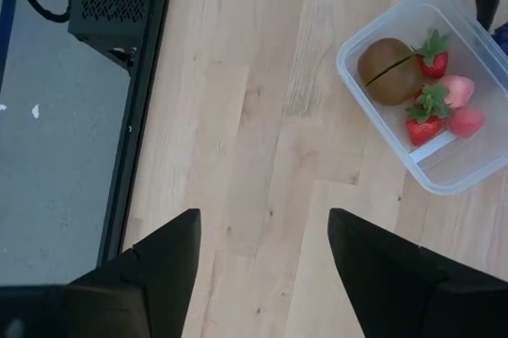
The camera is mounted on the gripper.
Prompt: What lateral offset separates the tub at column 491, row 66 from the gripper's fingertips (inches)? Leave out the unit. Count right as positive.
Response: 8.5

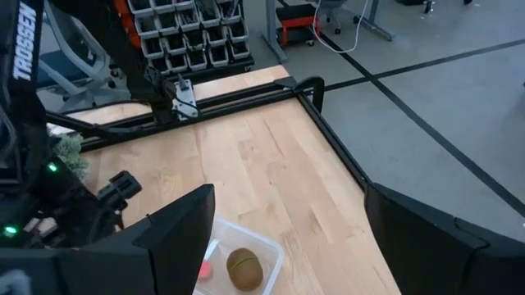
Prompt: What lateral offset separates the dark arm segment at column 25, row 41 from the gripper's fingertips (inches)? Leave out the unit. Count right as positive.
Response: -11.9

